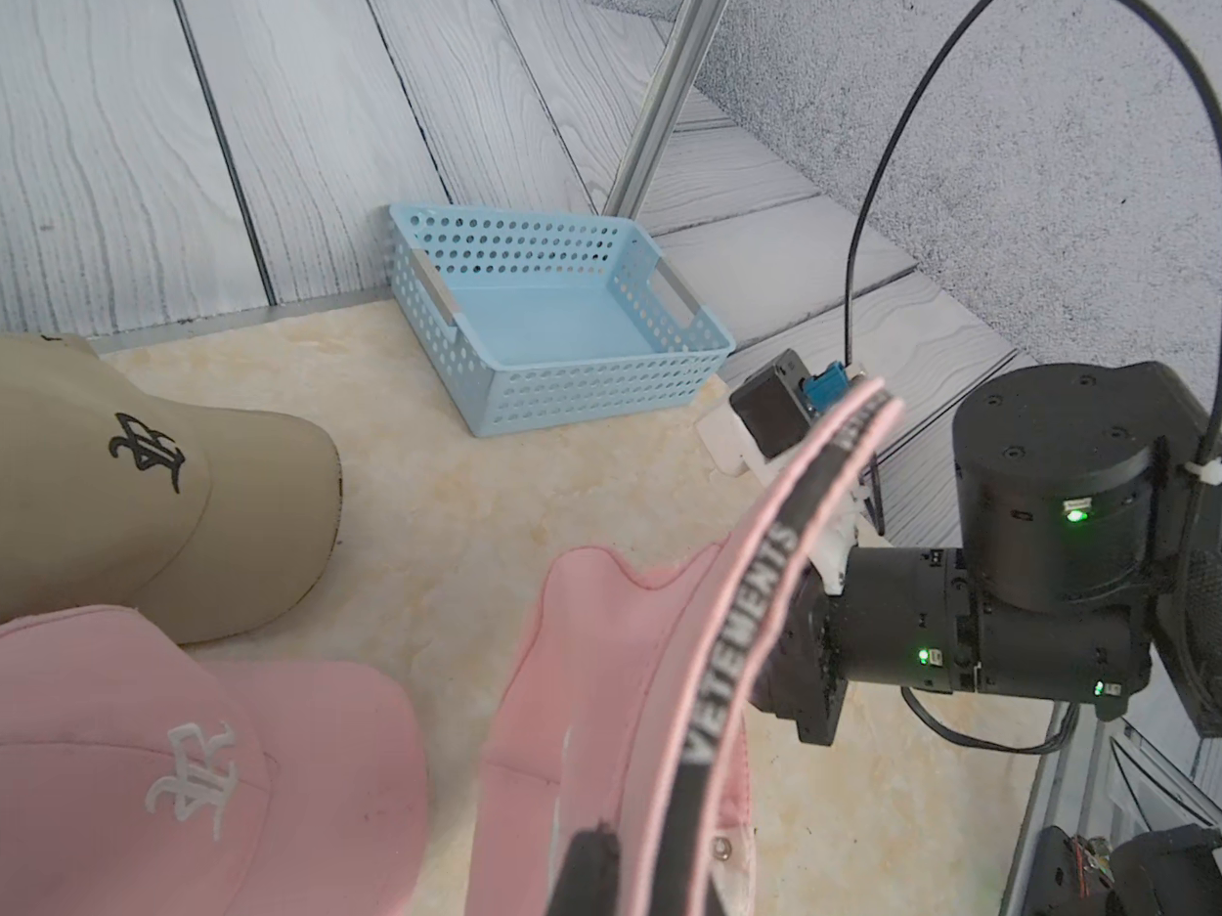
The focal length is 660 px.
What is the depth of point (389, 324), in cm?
59.1
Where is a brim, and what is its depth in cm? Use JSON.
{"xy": [249, 562], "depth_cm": 38.5}
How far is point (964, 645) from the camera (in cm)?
25.4
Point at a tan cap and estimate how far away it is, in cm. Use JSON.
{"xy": [15, 485], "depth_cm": 30.4}
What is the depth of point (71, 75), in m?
0.377
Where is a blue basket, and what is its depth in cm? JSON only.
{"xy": [555, 330], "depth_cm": 68.1}
